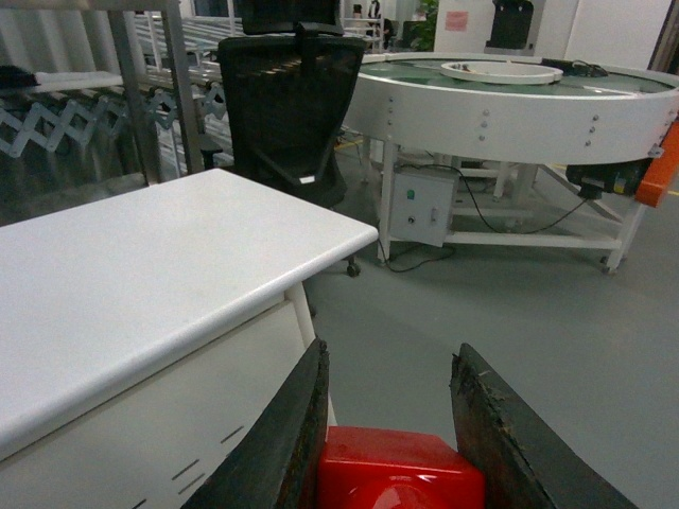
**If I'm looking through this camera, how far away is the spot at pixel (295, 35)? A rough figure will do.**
126 centimetres.

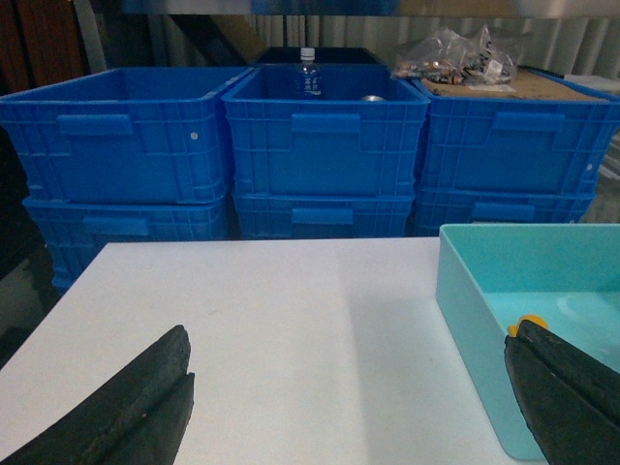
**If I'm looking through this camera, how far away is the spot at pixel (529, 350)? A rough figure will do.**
9 centimetres.

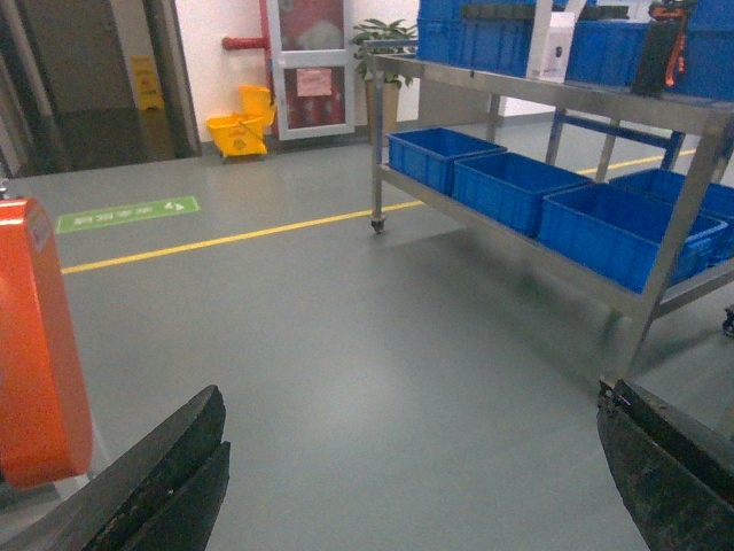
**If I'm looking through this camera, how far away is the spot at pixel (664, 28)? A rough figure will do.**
112 centimetres.

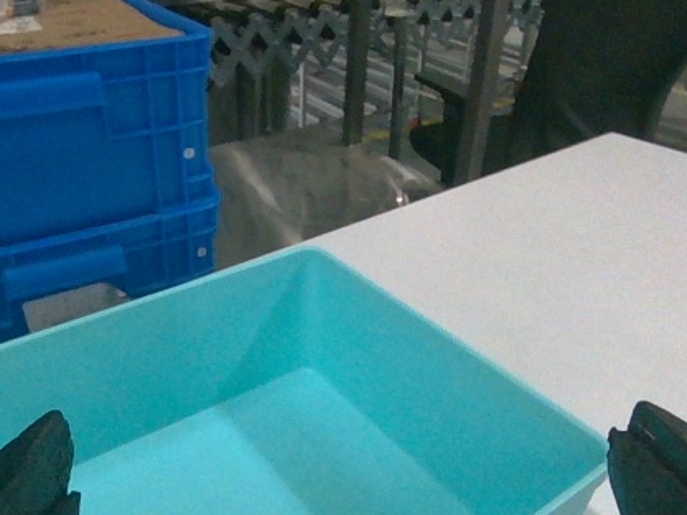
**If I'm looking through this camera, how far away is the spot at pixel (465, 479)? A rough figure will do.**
38 centimetres.

